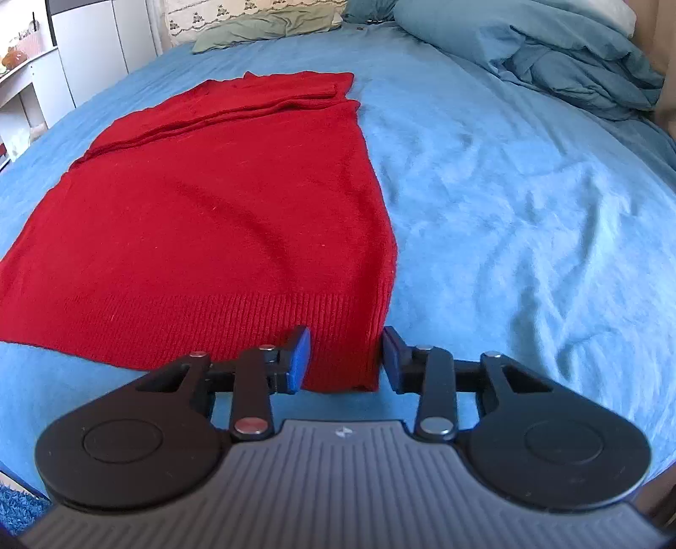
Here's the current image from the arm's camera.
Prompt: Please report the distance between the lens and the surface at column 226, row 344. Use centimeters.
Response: 13.5 cm

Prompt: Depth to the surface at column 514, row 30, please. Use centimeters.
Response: 38.8 cm

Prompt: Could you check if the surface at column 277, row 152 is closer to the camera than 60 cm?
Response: yep

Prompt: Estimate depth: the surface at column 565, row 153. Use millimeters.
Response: 261 mm

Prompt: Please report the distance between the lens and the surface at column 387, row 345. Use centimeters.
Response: 11.3 cm

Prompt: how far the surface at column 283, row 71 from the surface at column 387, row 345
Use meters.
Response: 0.565 m

